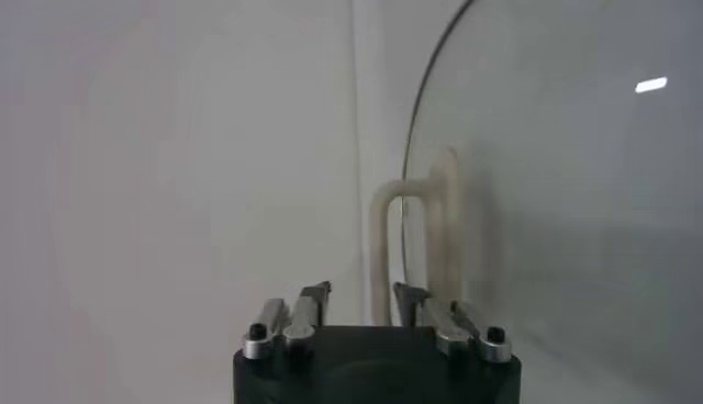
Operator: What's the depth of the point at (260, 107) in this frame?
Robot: I'd estimate 0.533 metres.
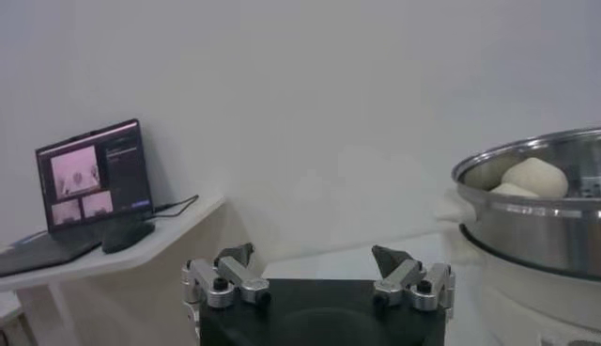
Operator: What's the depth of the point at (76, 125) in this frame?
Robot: I'd estimate 0.882 metres.
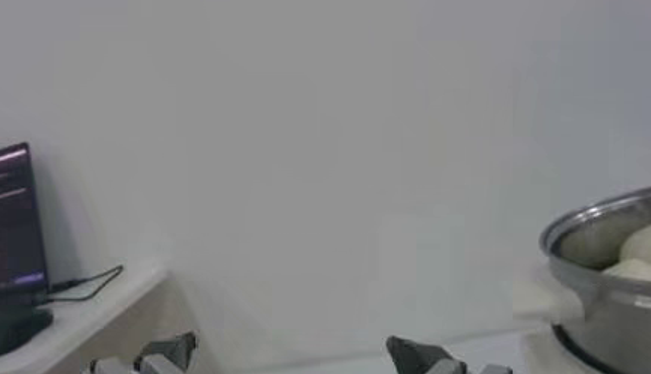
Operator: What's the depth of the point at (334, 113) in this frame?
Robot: I'd estimate 0.740 metres.
